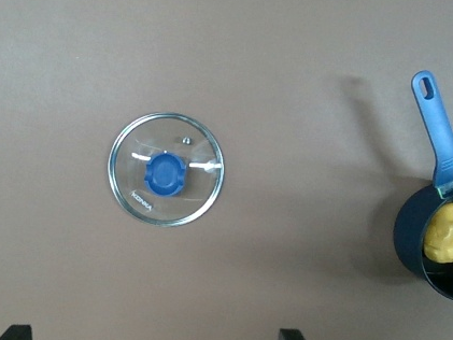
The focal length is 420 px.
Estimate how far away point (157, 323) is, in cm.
67.5
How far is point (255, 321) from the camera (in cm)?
67.7
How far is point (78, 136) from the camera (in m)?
0.624
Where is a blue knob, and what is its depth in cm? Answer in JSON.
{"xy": [165, 169], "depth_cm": 57.8}
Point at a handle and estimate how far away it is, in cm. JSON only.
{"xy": [448, 157], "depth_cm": 54.5}
